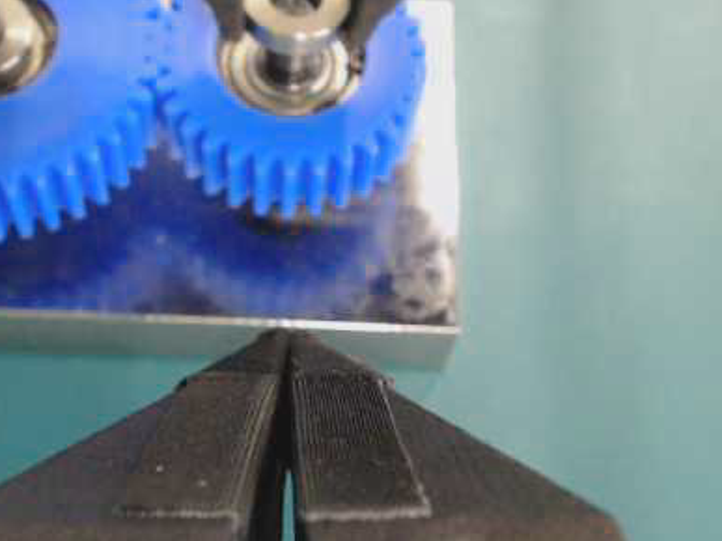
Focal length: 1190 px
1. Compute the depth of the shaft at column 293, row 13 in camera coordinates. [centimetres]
approx. 24.1 centimetres
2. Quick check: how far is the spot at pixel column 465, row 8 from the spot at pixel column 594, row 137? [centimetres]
approx. 5.6 centimetres
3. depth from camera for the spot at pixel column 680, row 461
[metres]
approx. 0.296 metres
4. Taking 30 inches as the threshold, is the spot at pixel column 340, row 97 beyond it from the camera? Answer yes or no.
no
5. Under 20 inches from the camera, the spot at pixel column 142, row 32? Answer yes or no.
yes
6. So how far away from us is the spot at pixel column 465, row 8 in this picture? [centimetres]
approx. 35.8 centimetres
